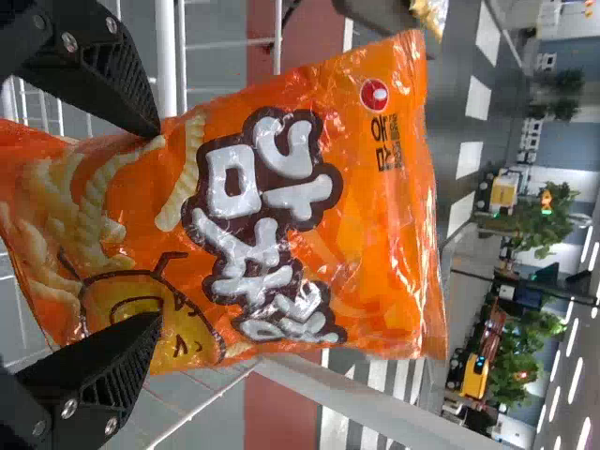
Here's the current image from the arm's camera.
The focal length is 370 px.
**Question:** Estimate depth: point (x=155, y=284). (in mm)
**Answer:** about 158 millimetres

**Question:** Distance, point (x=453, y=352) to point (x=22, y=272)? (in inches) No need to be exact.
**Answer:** about 279 inches

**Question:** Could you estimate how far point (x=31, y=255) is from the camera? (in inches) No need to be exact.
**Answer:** about 7 inches

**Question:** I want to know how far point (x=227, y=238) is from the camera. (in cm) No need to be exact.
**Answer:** about 16 centimetres

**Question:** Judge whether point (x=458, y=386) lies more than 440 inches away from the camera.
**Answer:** nope

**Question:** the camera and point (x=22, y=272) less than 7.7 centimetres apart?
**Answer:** nope

